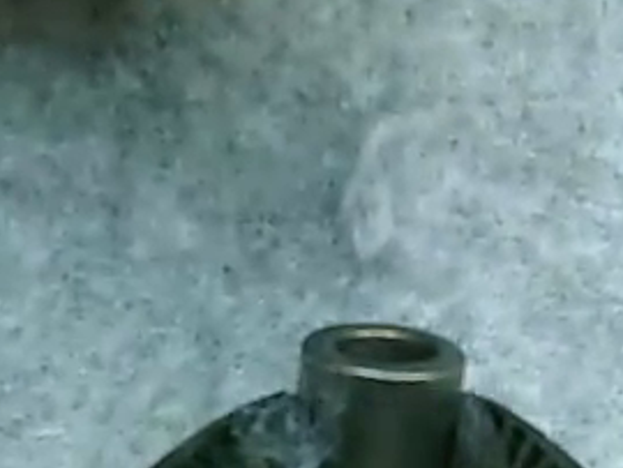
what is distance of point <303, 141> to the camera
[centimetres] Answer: I'd say 15.3 cm.
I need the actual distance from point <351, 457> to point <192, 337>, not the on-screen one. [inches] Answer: 2.0 in or so.
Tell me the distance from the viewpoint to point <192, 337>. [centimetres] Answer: Roughly 15.6 cm.
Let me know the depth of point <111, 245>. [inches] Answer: 6.2 in, roughly.
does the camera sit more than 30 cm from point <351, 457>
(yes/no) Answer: no
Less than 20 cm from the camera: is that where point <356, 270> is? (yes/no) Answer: yes
